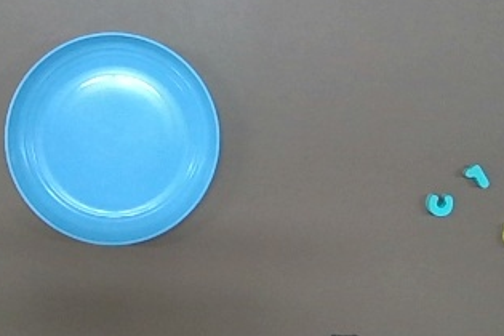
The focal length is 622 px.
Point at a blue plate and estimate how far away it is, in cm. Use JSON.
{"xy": [114, 136], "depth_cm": 59.2}
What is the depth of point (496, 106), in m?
0.617
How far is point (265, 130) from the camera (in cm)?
60.7
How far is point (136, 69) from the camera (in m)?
0.589
